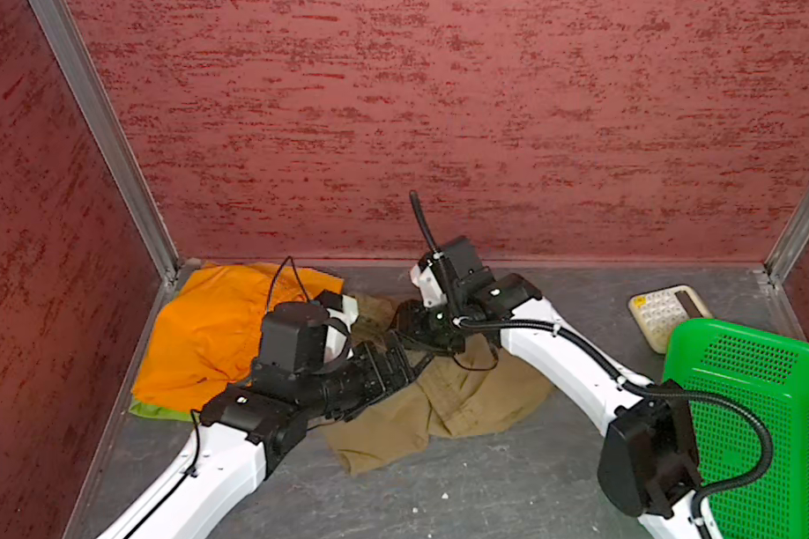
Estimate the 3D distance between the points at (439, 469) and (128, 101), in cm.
76.1
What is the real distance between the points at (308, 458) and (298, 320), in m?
0.41
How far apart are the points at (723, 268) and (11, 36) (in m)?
1.22
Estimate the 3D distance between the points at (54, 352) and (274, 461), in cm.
51.9
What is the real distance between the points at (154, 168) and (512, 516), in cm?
84.6
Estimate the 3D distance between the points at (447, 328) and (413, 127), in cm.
38.1
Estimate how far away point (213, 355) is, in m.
1.02
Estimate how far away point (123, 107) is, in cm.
103.1
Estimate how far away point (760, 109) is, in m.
1.03
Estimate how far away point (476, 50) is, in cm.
94.3
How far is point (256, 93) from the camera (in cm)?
100.7
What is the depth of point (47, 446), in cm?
90.7
